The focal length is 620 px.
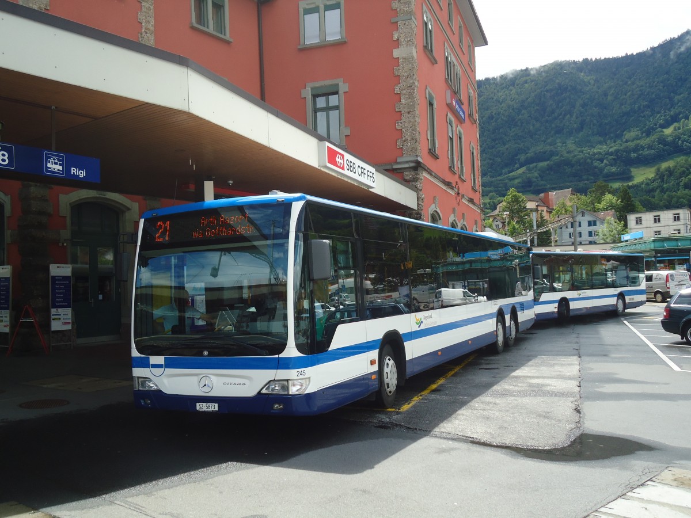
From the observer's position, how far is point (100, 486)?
18.3 ft

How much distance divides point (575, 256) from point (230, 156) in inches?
661

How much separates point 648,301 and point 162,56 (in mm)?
37147

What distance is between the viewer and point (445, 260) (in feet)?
37.7

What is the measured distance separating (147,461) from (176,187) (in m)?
8.91

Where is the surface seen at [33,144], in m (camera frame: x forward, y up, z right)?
(11.09, 2.04, -5.55)

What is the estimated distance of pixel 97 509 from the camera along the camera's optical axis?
16.3 ft

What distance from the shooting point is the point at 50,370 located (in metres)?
12.4

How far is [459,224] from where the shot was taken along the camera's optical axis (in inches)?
1141

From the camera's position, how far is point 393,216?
952cm

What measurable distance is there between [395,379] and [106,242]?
11207 millimetres

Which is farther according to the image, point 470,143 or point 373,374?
point 470,143

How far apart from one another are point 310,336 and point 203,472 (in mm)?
1715

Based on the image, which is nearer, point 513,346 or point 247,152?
point 247,152

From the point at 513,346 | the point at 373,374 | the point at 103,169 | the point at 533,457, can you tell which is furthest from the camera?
the point at 513,346

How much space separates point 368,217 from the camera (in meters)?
8.50

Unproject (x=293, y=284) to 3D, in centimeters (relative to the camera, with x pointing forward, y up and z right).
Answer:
(659, -27, -54)

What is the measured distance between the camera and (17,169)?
7789 mm

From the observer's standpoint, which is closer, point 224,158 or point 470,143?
point 224,158

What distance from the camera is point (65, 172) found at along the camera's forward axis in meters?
8.37

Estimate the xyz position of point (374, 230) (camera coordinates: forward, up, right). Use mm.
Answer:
(8625, 394, 394)

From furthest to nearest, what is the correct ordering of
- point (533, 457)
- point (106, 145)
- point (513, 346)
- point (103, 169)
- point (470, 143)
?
point (470, 143) → point (513, 346) → point (103, 169) → point (106, 145) → point (533, 457)

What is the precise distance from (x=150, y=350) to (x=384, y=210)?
14763 millimetres
